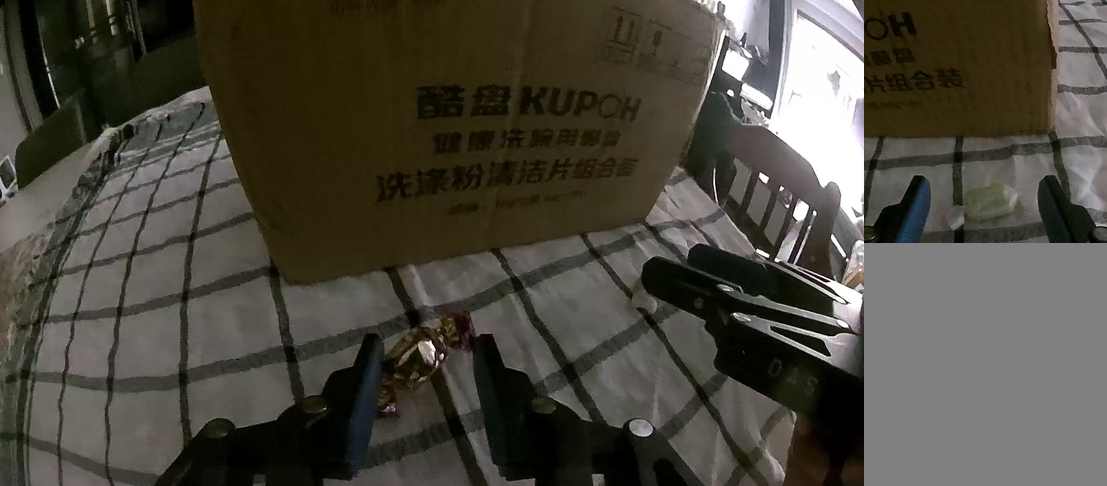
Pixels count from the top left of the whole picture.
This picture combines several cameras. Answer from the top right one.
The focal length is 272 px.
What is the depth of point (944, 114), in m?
0.16
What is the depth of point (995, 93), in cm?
14.3
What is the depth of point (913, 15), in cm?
11.1
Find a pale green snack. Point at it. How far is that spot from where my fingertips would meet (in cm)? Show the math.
Where the fingertips would meet: pixel (986, 183), depth ≈ 12.9 cm
Pale green snack: pixel (991, 200), depth ≈ 14.0 cm
Ahead = object depth - fingertip depth = 14.0 - 12.9 = 1.1 cm
Right of the fingertips ≈ 0.3 cm
Down from the fingertips ≈ 1.3 cm
Straight-line distance = √(ahead² + right² + down²) = √(1.1² + 0.3² + 1.3²) = 1.7 cm
